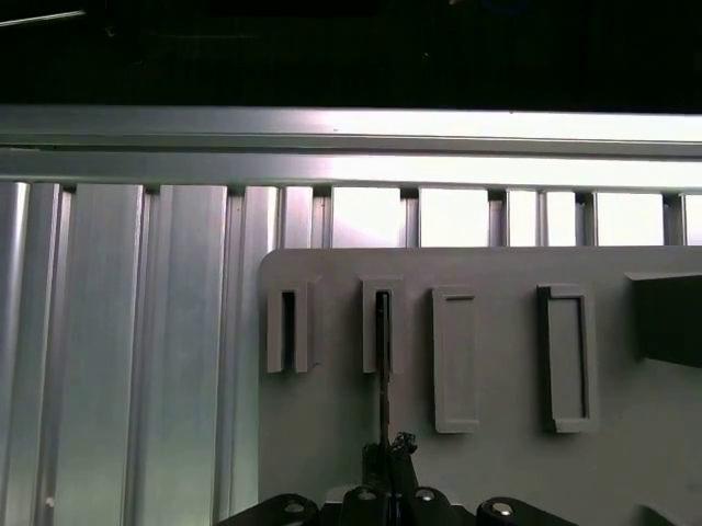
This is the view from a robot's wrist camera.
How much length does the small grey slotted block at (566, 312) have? 5.9cm
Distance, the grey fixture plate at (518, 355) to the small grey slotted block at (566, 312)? 2.7cm
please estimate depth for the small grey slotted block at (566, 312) 17.7cm
